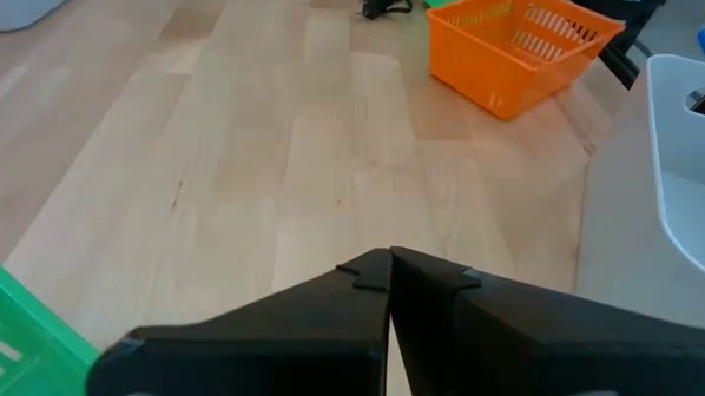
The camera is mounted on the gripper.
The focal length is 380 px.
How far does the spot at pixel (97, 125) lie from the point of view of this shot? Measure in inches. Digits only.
10.8
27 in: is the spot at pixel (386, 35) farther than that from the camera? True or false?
false
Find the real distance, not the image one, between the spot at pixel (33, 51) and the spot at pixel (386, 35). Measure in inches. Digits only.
13.0
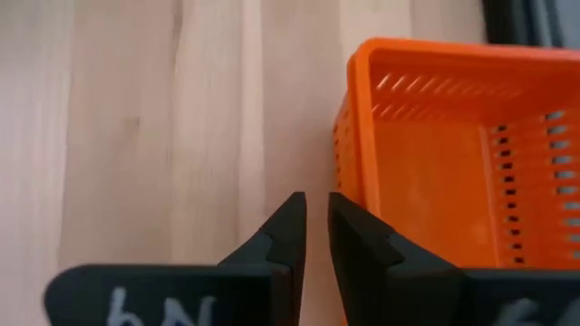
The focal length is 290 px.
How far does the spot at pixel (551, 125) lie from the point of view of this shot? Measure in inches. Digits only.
5.3
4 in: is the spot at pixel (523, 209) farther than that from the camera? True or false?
true
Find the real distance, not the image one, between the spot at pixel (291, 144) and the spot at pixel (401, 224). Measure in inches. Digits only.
2.6
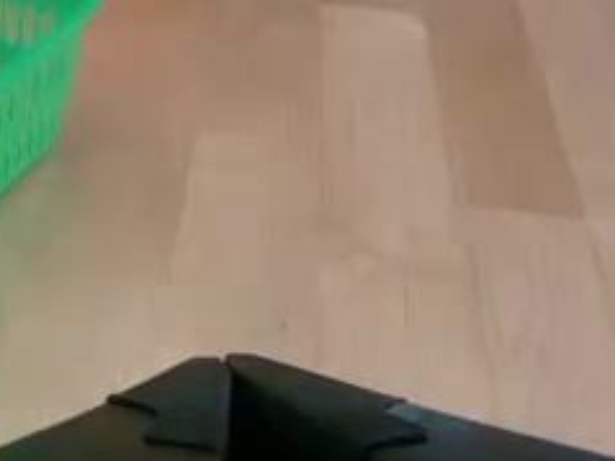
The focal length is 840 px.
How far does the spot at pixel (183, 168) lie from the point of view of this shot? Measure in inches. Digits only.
11.7
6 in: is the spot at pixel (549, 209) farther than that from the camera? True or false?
true
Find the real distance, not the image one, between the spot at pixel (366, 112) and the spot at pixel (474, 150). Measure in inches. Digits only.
1.7
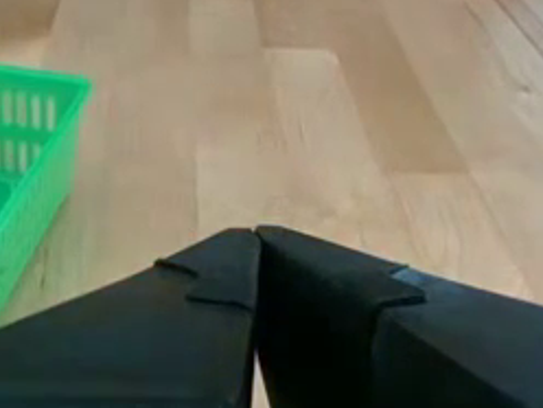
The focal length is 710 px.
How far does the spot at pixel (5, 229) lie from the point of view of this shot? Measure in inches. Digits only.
9.5
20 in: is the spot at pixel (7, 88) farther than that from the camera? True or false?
false
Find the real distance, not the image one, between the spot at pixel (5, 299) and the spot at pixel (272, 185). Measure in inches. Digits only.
5.6
